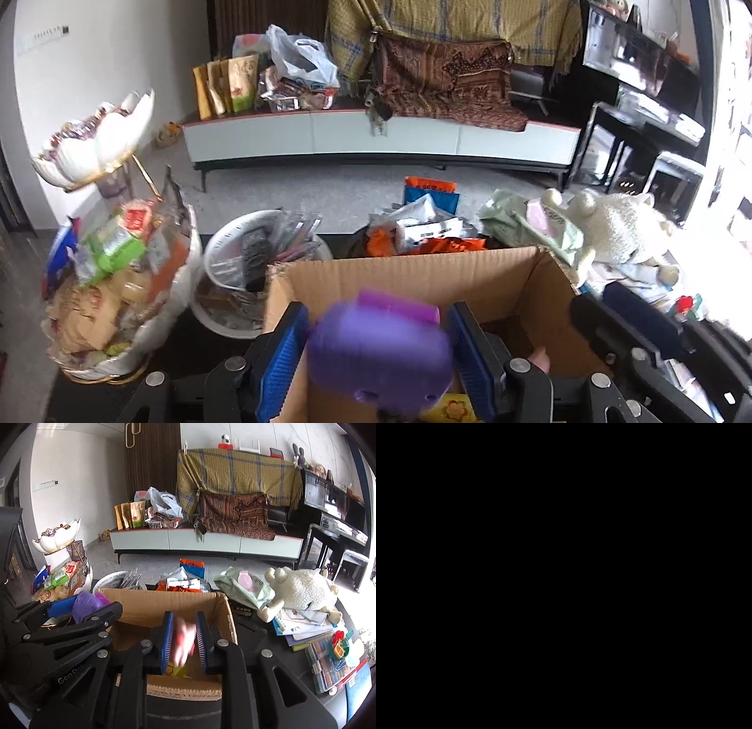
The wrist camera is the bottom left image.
<question>how far between the spot at pixel (69, 526) and the spot at pixel (246, 530)
[centimetres] Leave out the unit.</question>
<answer>123.3</answer>
<question>What's the front-to-back distance from the white plush sheep seen at (303, 590) to the spot at pixel (300, 565), relative to the camera in centimetres? Leave out the unit.</question>
<answer>87.1</answer>
<question>Estimate the camera's range to the spot at pixel (69, 526). [centimetres] Leave out the unit.</question>
<answer>31.2</answer>
